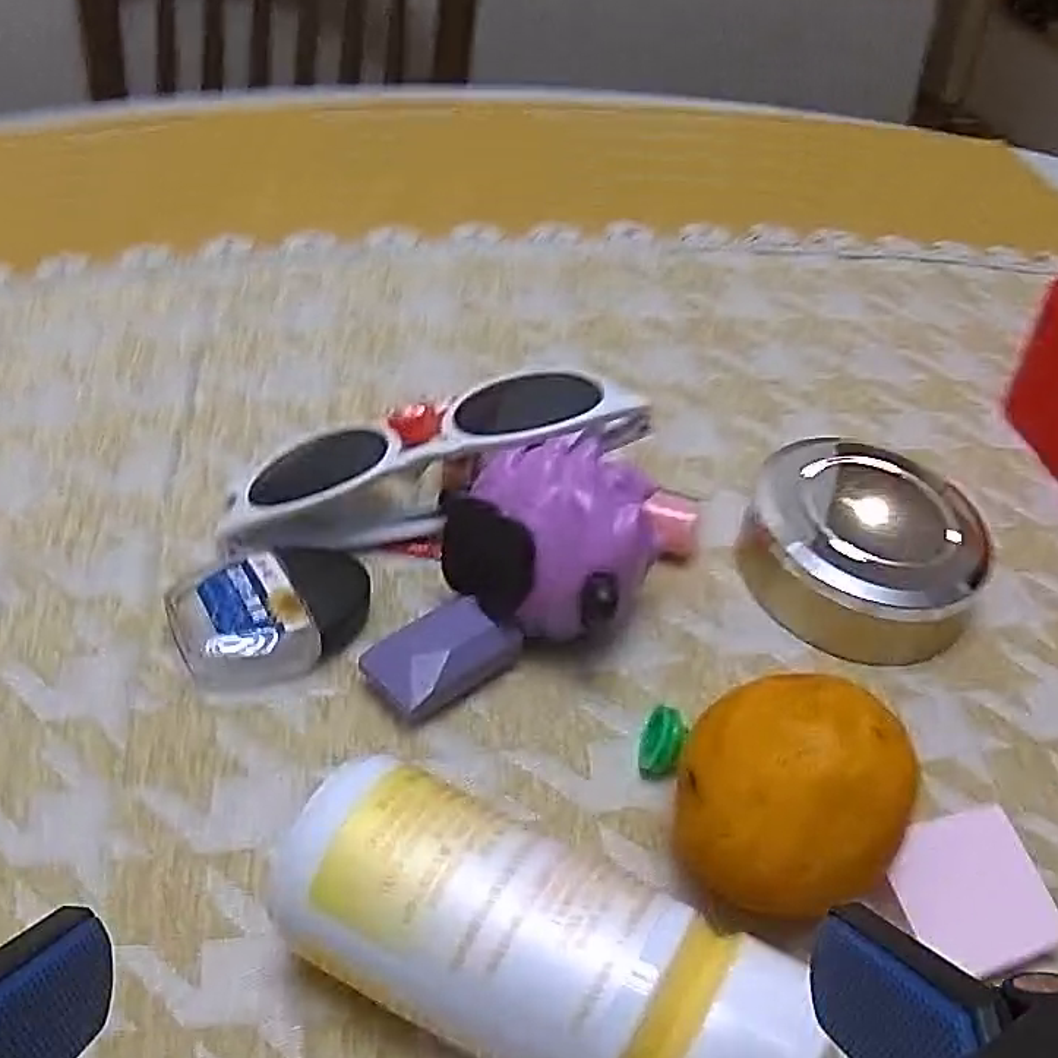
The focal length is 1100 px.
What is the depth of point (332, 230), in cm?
43.6
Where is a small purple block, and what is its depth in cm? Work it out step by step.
Position in the image: (441, 662)
Edges: (377, 698), (497, 622)
Span in pixels = √((497 - 377)² + (698 - 622)²) = 142 px
Physical span ≈ 3.5 cm
Depth = focal length · physical span / span in pixels = 1100 · 3.5 / 142 = 27.1 cm
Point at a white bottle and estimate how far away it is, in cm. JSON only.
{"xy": [550, 947], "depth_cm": 18.3}
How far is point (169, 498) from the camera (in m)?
0.318
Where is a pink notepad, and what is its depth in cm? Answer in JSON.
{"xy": [978, 891], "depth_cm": 23.0}
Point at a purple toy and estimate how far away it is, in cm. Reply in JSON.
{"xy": [550, 545], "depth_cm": 26.1}
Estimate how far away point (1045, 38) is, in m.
2.279
